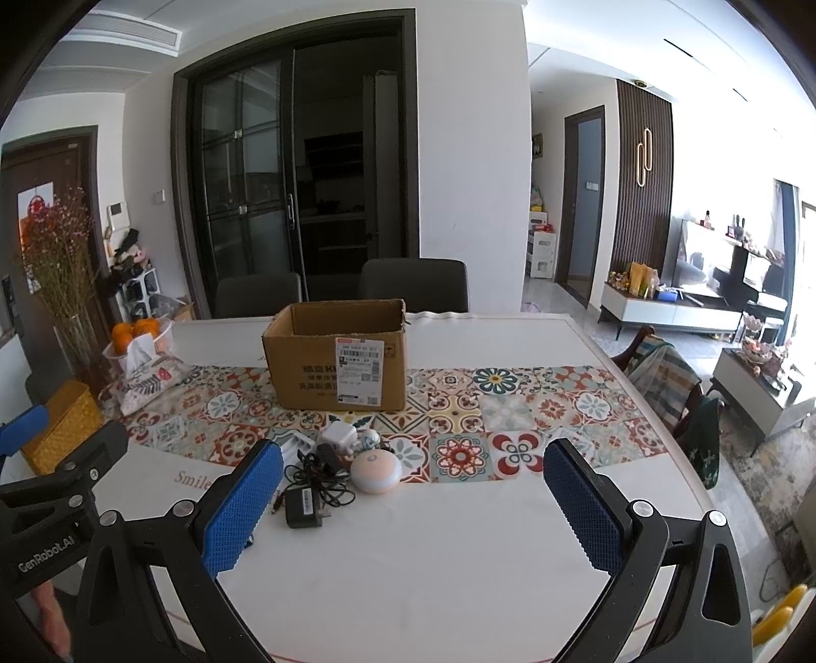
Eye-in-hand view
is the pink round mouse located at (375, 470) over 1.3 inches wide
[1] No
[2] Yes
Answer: 2
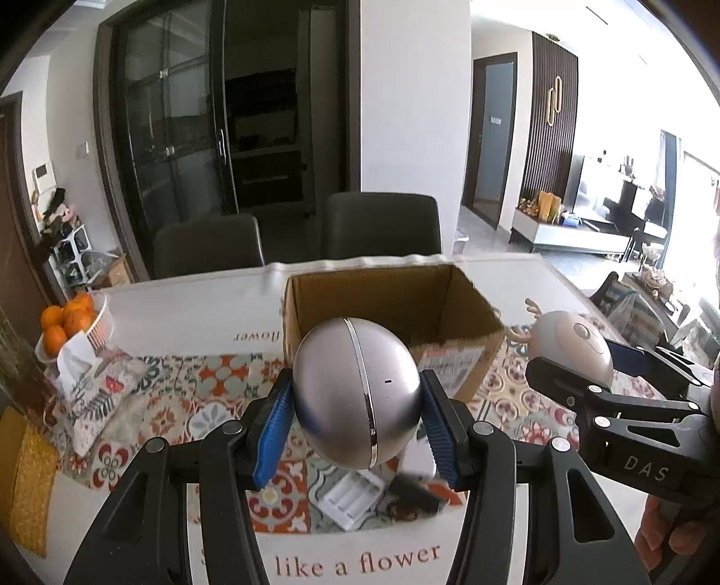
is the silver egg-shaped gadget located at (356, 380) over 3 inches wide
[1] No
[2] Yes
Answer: 1
